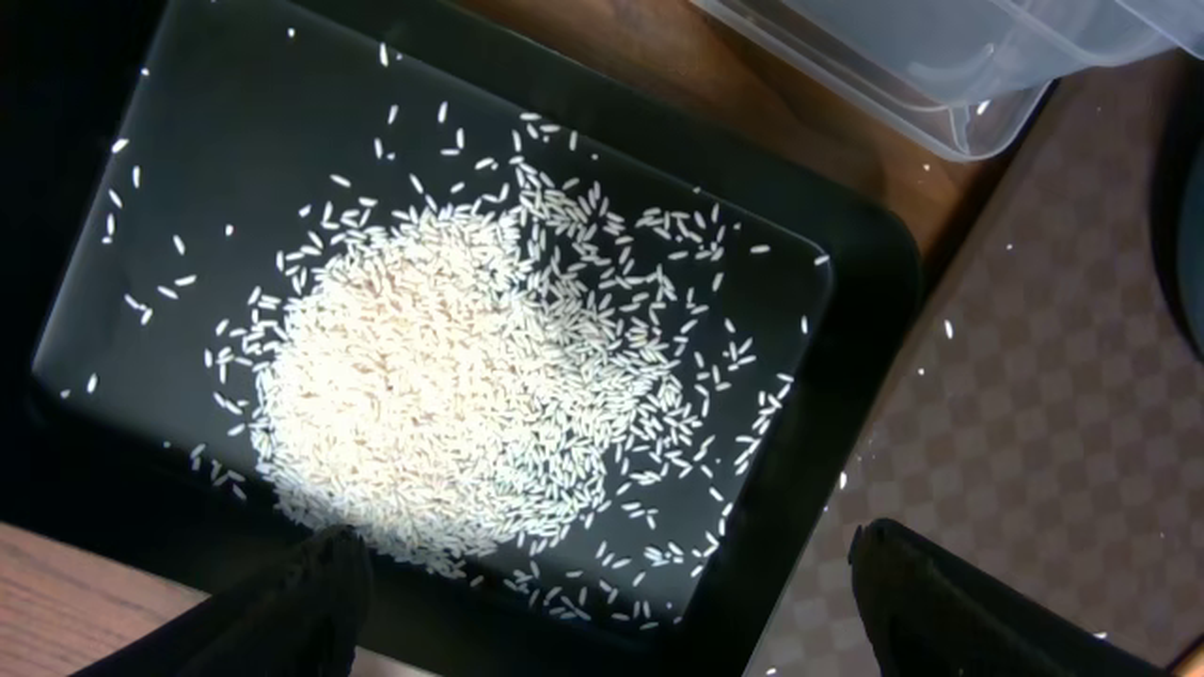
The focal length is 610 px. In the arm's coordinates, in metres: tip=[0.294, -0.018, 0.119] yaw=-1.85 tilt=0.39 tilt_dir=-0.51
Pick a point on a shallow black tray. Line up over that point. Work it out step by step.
Shallow black tray: at (136, 516)
Where the gripper would land: (571, 407)
Offset right in the image: about -0.143 m
Offset up in the image: about -0.033 m
Image right, in the arm's axes = (cos(yaw), sin(yaw)) = (cos(-1.85), sin(-1.85)) = (-0.276, -0.961)
Image up, in the arm's axes = (-sin(yaw), cos(yaw)) = (0.961, -0.276)
Move = offset right * image right + offset up * image up = -0.143 * (-0.276, -0.961) + (-0.033) * (0.961, -0.276) = (0.008, 0.147) m
Goal = tip + move = (0.294, -0.018) + (0.008, 0.147) = (0.302, 0.129) m
Length of the move = sqrt(0.008^2 + 0.147^2) = 0.147 m
Lined up to begin with (within 0.02 m)? 0.147 >= 0.02, so no
